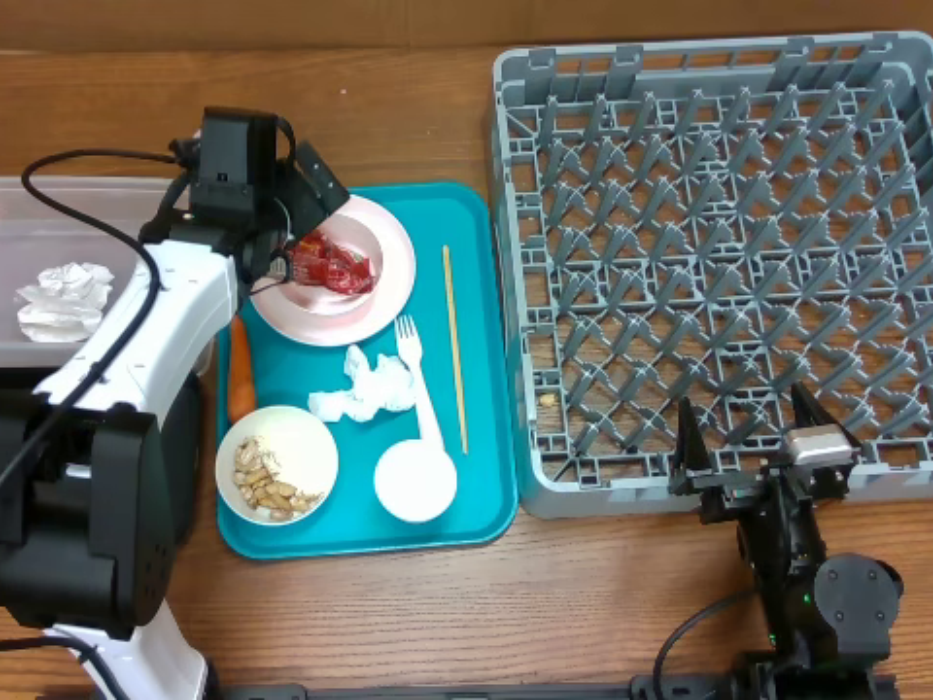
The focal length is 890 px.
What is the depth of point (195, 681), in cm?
66.6
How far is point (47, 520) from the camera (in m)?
0.481
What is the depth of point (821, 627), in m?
0.600
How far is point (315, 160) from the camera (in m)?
0.806
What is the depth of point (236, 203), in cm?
67.8
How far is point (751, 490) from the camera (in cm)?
68.4
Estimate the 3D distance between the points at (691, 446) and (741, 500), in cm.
5.6
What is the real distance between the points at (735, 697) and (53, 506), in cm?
52.9
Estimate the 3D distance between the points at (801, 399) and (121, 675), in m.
0.562
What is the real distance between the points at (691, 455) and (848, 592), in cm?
15.4
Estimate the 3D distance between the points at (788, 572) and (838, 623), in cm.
9.3
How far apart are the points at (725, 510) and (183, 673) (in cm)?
43.0
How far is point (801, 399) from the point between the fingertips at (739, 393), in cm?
5.0
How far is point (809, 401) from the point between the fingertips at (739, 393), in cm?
5.5
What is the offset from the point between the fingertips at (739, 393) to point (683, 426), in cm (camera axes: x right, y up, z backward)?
-4.8, -2.8, 0.3
